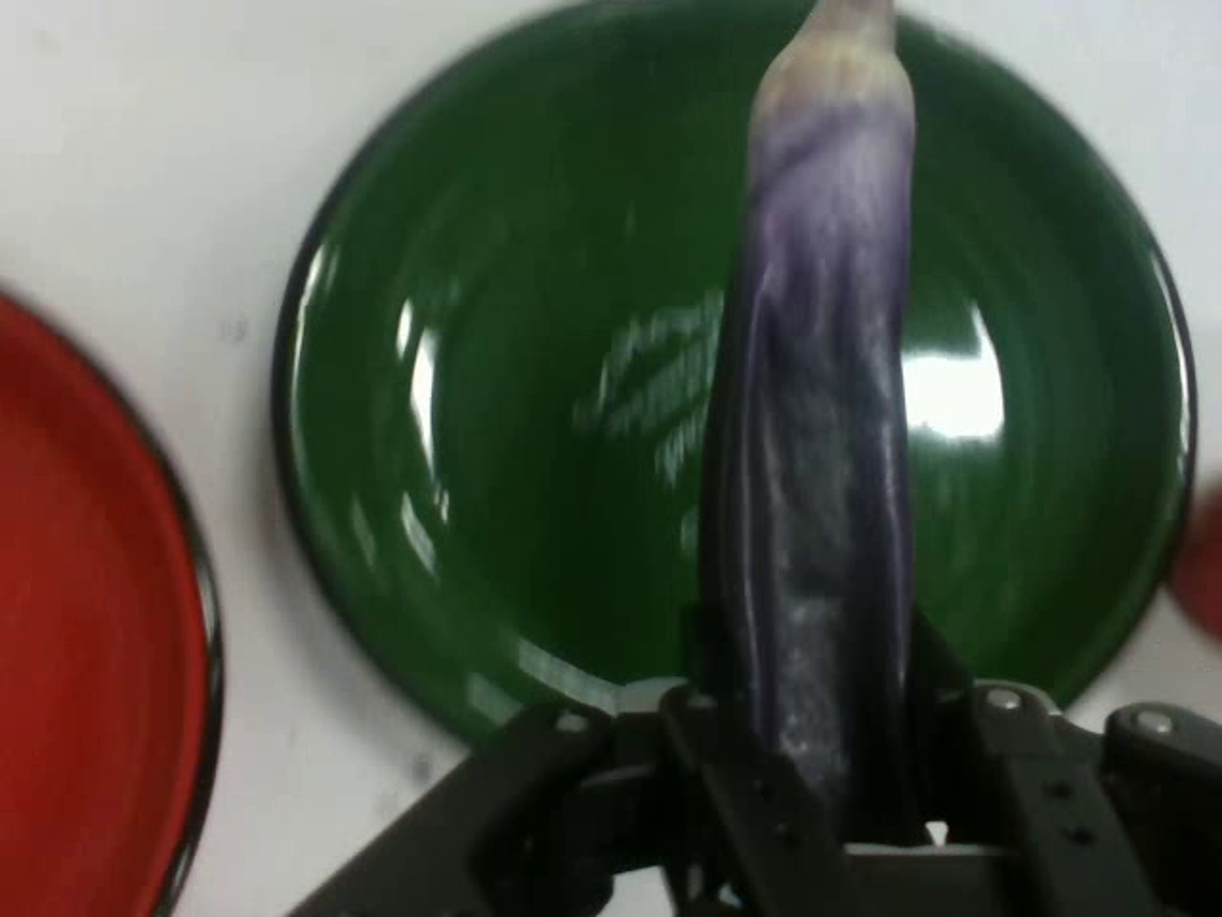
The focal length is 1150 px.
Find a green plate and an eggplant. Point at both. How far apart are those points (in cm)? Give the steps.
Green plate: at (503, 304), depth ~ 30.6 cm
Eggplant: at (804, 501), depth ~ 16.0 cm
Difference across the image ~ 7.3 cm
Depth difference = 30.6 - 16.0 = 14.6 cm
Total distance = sqrt(difference across the image**2 + depth difference**2) = sqrt(7.3**2 + 14.6**2) = 16.3 cm
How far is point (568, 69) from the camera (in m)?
0.303
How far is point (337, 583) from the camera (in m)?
0.264
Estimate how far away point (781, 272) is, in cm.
16.6
